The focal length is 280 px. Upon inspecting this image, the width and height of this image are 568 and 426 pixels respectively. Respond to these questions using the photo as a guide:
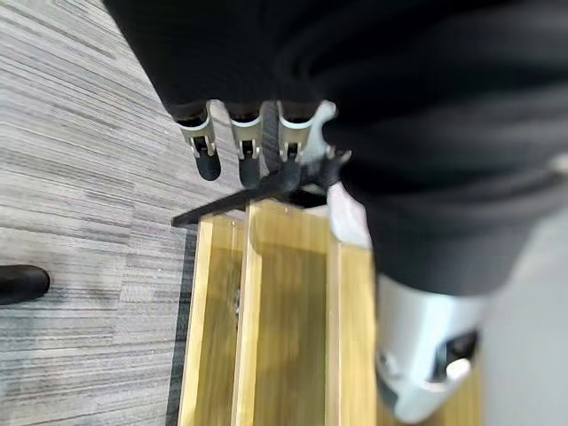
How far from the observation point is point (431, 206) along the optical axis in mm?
52

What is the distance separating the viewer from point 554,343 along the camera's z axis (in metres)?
0.363

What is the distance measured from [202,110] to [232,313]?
601mm

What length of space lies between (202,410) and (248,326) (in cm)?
26.6

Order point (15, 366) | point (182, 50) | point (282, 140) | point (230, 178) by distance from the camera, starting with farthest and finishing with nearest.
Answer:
point (230, 178) → point (15, 366) → point (282, 140) → point (182, 50)

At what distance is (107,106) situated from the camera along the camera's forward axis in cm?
62.3

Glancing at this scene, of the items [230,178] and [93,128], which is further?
[230,178]

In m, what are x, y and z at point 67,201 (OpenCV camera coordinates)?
(-0.448, -0.060, 0.556)

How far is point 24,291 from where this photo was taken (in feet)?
1.541

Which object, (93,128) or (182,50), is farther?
(93,128)

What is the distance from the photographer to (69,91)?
0.576 metres

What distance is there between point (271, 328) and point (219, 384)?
0.231 meters

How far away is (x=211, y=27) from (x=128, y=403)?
2.456 ft

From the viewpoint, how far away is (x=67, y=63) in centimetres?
57.7

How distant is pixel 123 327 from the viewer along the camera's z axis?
1.975 feet

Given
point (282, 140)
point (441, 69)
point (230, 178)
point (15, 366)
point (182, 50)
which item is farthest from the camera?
point (230, 178)

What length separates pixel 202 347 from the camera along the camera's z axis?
2.000ft

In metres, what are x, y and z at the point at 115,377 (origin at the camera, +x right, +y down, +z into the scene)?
(-0.368, 0.304, 0.582)

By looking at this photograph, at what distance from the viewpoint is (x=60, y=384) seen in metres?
0.520

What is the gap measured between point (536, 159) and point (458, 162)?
1.2 cm

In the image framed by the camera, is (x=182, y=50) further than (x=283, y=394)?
No

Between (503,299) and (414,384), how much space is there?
1.454ft

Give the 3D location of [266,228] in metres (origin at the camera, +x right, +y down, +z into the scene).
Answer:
(-0.048, -0.004, 0.523)
